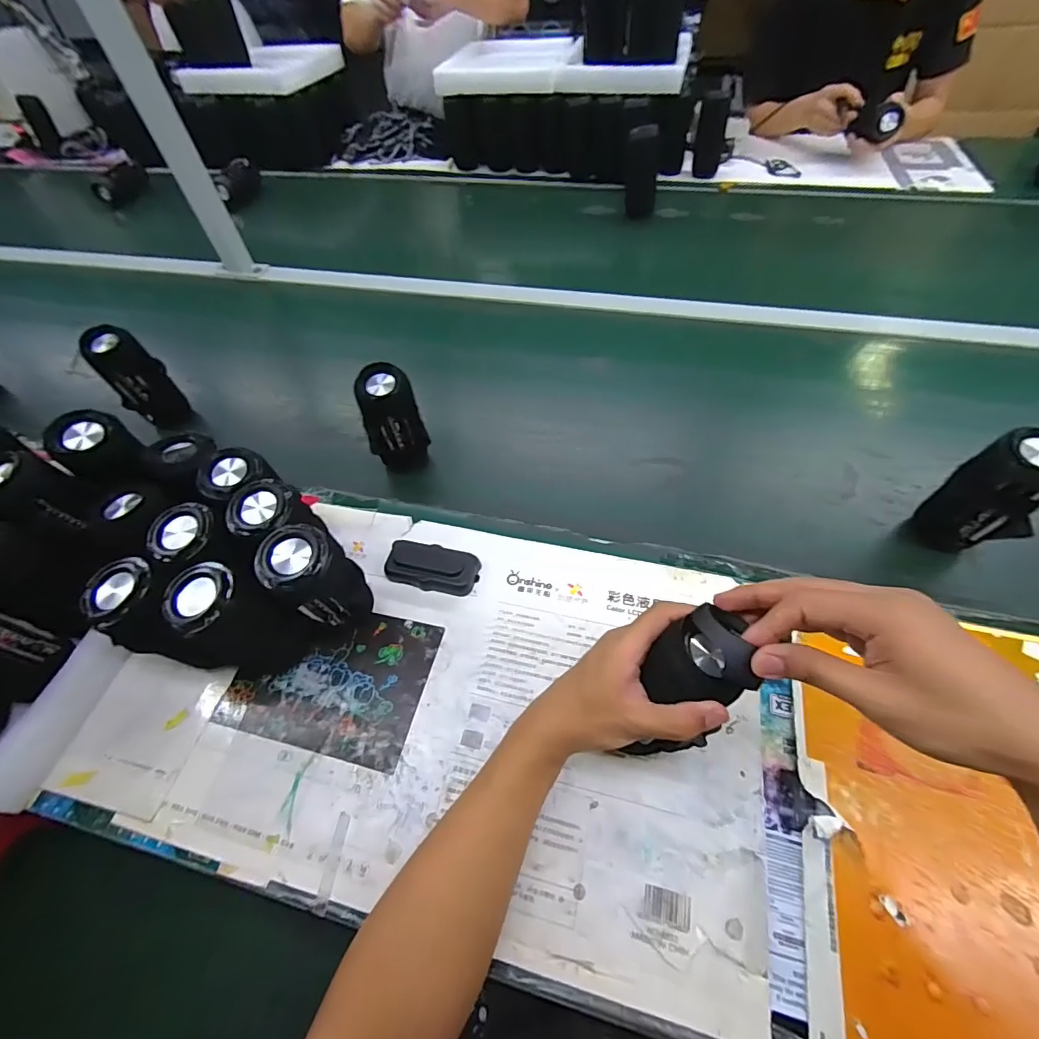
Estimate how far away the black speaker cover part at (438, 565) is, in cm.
54.2
